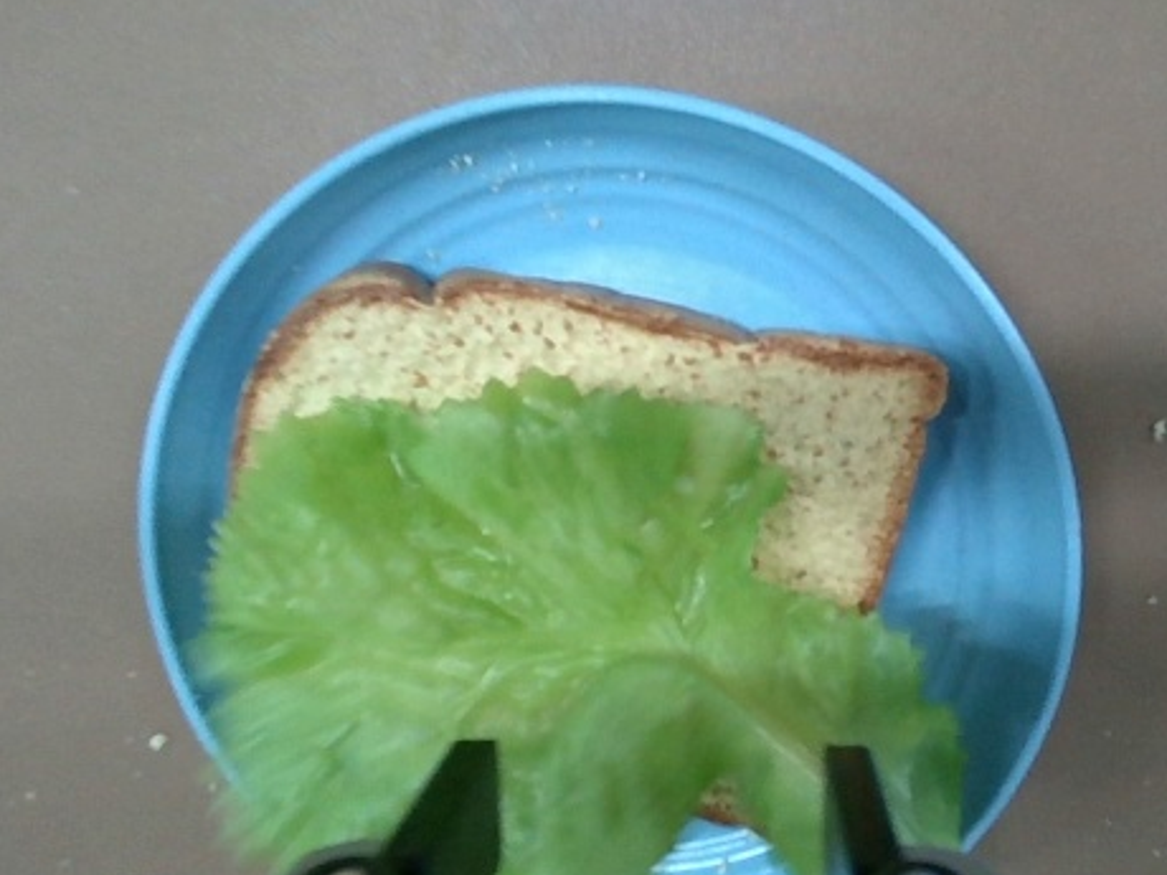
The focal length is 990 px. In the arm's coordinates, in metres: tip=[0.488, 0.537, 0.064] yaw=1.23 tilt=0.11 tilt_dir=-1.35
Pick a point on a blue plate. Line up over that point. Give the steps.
Blue plate: pixel (671, 196)
Where the gripper would land: (676, 766)
Error right in the image: about -0.005 m
Error up in the image: about 0.101 m
Image right, in the arm's axes = (cos(yaw), sin(yaw)) = (cos(1.23), sin(1.23)) = (0.334, 0.942)
Image up, in the arm's axes = (-sin(yaw), cos(yaw)) = (-0.942, 0.334)
Move = error right * image right + error up * image up = -0.005 * (0.334, 0.942) + 0.101 * (-0.942, 0.334) = (-0.097, 0.029) m
Goal = tip + move = (0.488, 0.537) + (-0.097, 0.029) = (0.391, 0.566) m
Distance to move = sqrt((-0.097)^2 + 0.029^2) = 0.101 m
Lined up before moving (within 0.02 m)? 0.101 >= 0.02, so no
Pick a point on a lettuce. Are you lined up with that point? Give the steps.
Lettuce: pixel (513, 564)
Where the gripper would land: (676, 766)
Error right in the image: about -0.030 m
Error up in the image: about 0.035 m
Image right, in the arm's axes = (cos(yaw), sin(yaw)) = (cos(1.23), sin(1.23)) = (0.334, 0.942)
Image up, in the arm's axes = (-sin(yaw), cos(yaw)) = (-0.942, 0.334)
Move = error right * image right + error up * image up = -0.030 * (0.334, 0.942) + 0.035 * (-0.942, 0.334) = (-0.043, -0.017) m
Goal = tip + move = (0.488, 0.537) + (-0.043, -0.017) = (0.445, 0.520) m
Distance to move = sqrt((-0.043)^2 + (-0.017)^2) = 0.046 m
Lined up (within 0.02 m)? 0.046 >= 0.02, so no
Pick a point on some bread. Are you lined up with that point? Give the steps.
Bread: pixel (846, 409)
Where the gripper would land: (676, 766)
Error right in the image: about 0.030 m
Error up in the image: about 0.058 m
Image right, in the arm's axes = (cos(yaw), sin(yaw)) = (cos(1.23), sin(1.23)) = (0.334, 0.942)
Image up, in the arm's axes = (-sin(yaw), cos(yaw)) = (-0.942, 0.334)
Move = error right * image right + error up * image up = 0.030 * (0.334, 0.942) + 0.058 * (-0.942, 0.334) = (-0.045, 0.048) m
Goal = tip + move = (0.488, 0.537) + (-0.045, 0.048) = (0.443, 0.585) m
Distance to move = sqrt((-0.045)^2 + 0.048^2) = 0.066 m
Lined up (within 0.02 m)? 0.066 >= 0.02, so no
